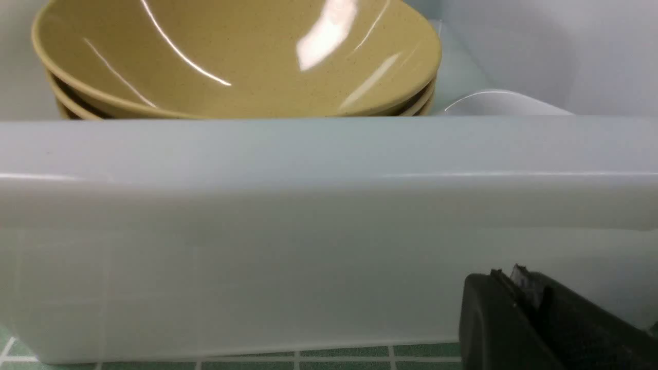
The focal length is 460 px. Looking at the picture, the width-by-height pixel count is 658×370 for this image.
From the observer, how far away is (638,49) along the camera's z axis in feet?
0.948

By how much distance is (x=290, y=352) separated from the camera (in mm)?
227

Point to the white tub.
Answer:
[329, 230]

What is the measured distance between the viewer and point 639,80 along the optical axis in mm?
292

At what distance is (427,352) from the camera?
22.9 centimetres

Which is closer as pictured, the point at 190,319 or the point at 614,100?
the point at 190,319

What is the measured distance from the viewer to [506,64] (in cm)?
42.4

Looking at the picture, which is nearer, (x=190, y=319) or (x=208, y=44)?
(x=190, y=319)

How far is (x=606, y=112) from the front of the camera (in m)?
0.324

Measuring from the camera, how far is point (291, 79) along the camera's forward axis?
33.8cm

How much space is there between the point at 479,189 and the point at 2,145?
5.02 inches

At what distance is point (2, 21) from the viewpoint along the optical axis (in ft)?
0.798

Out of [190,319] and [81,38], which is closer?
[190,319]

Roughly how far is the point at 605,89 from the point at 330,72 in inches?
7.45

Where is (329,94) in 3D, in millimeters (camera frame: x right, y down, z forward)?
(-1, -67, 324)

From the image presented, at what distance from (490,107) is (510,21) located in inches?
6.09

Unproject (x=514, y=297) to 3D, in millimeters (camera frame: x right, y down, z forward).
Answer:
(39, 23, 100)
